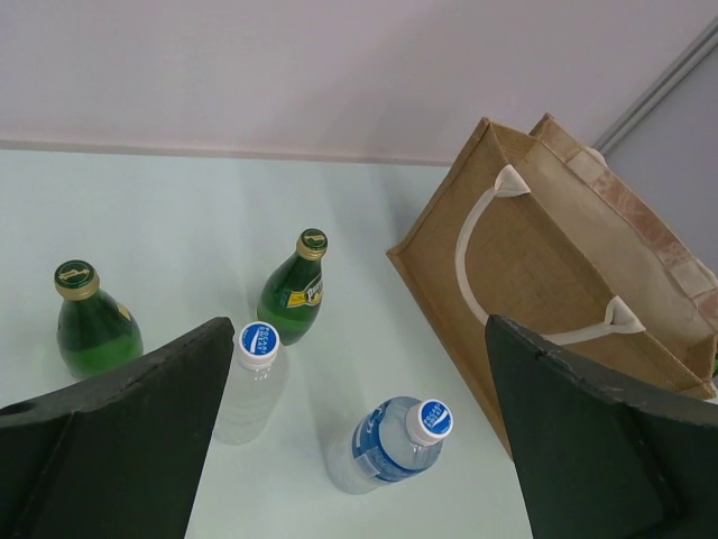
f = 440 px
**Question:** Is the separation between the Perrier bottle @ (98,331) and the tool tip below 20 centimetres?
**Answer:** no

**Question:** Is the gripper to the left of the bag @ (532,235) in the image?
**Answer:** yes

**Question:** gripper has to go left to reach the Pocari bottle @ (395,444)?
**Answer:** no

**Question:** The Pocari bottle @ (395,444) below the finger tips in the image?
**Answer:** yes

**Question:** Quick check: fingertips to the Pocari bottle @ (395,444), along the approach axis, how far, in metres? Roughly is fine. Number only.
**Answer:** 0.03

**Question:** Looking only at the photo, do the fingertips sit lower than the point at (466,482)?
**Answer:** no

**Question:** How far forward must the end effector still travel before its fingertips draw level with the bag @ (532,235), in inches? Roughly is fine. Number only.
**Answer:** 9

